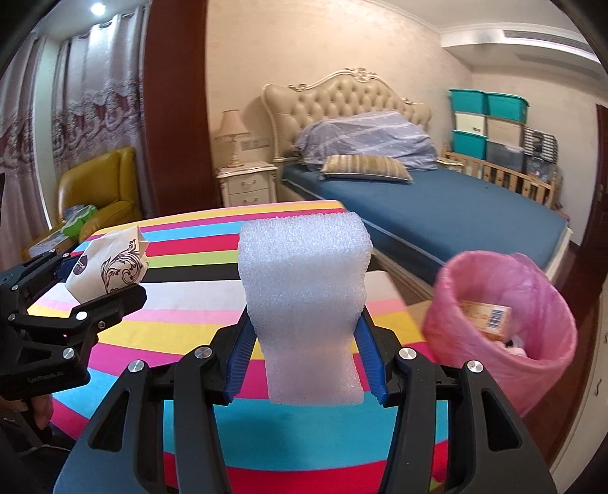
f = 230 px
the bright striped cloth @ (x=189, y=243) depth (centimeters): 41
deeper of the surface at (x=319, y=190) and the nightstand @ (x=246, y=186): nightstand @ (x=246, y=186)
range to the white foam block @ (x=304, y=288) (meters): 0.09
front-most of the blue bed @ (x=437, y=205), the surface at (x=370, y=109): blue bed @ (x=437, y=205)
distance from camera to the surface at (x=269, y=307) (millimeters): 98
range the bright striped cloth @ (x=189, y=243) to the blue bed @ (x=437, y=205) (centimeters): 98
